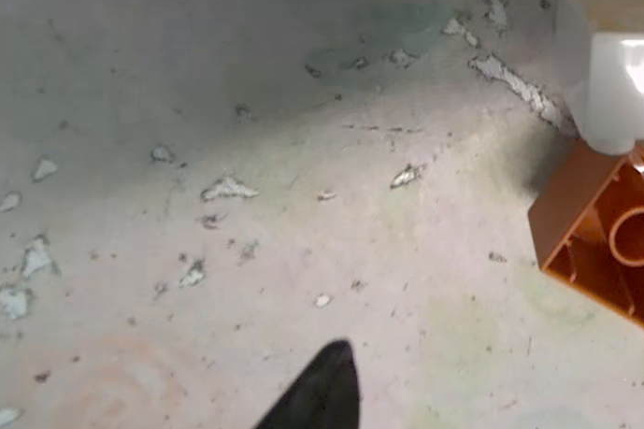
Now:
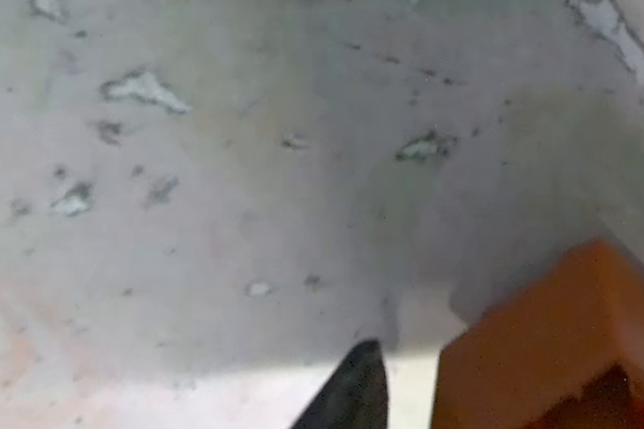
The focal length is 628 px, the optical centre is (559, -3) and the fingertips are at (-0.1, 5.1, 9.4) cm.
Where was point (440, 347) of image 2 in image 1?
[450, 308]
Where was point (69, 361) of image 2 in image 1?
[207, 388]
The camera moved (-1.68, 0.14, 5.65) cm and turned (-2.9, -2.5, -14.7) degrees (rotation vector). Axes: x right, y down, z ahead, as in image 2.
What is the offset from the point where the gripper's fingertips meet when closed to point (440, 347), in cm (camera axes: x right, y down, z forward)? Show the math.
Match in image 1: (450, 308)
Lens distortion: small
Corrected for the turn = (450, 308) rotated by (2.9, 2.5, 14.7) degrees = (411, 234)
Disparity in y = 234 - 347 = -113 px
Pixels from centre = 234 - (-3) = 237 px
Depth = (focal length · move down - pixels from centre · move ahead) / disparity = (628 · 0.14 - 237 · 5.65) / (-113) = (87.92 - 1339.05) / (-113) = -1251.13 / (-113) = 11.1 cm
Right of the camera ≈ -2.1 cm
Down from the camera ≈ 5.7 cm
Offset = (right, down, depth) - fingertips = (-2.1, 5.7, 11.1) - (-0.1, 5.1, 9.4) = (-2.0, 0.6, 1.7) cm
Between the fingers? maybe
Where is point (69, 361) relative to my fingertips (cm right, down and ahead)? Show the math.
Match in image 1: (207, 388)
Lens distortion: small, but non-square pixels can throw off triangulation
Depth by eye ≈ 10.0 cm
Right of the camera ≈ -7.8 cm
Down from the camera ≈ 5.4 cm
Offset = (right, down, depth) - fingertips = (-7.8, 5.4, 10.0) - (-0.1, 5.1, 9.4) = (-7.7, 0.3, 0.6) cm
Between the fingers? no
